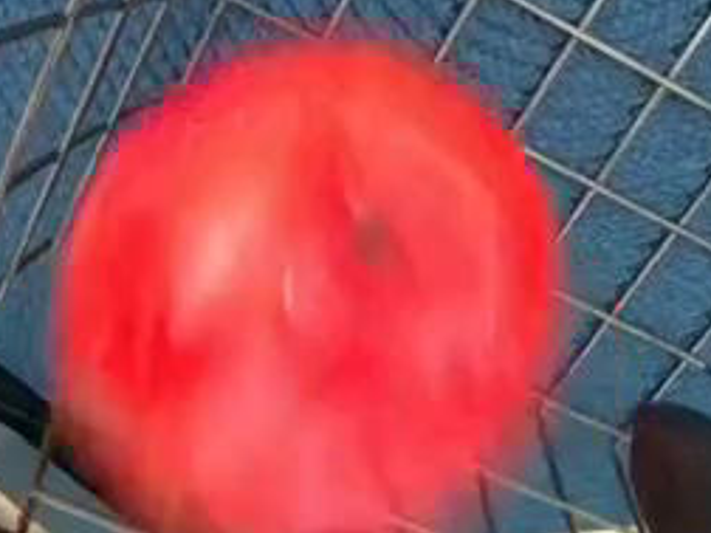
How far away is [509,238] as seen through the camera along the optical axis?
125 mm

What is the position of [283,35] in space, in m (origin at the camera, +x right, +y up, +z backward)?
(-0.017, 0.052, -0.207)

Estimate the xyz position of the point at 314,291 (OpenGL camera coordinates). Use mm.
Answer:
(-5, -3, -112)

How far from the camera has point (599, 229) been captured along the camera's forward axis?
0.783ft

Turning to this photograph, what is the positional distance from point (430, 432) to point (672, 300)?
0.15 metres

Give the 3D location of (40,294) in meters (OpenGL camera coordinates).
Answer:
(-0.080, -0.007, -0.224)

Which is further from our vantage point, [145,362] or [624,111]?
[624,111]

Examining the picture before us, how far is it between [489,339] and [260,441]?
0.03 meters

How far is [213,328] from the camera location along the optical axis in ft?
0.36

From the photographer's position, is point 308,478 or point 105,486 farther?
point 105,486

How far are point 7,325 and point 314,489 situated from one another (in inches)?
5.60

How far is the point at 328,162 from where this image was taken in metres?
0.11

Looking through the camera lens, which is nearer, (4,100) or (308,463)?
(308,463)

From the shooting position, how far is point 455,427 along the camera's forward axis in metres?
0.12

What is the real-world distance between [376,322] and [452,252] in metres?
0.01

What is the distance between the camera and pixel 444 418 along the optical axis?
0.12m

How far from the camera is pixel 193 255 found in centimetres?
10.9

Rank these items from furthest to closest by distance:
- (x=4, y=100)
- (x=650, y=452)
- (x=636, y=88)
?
(x=636, y=88) → (x=4, y=100) → (x=650, y=452)

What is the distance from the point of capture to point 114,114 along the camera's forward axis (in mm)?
207

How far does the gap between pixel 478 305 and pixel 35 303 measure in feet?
0.46

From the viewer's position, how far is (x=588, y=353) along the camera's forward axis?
253 millimetres

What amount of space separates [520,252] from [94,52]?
119 millimetres

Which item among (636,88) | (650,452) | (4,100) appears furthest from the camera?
(636,88)
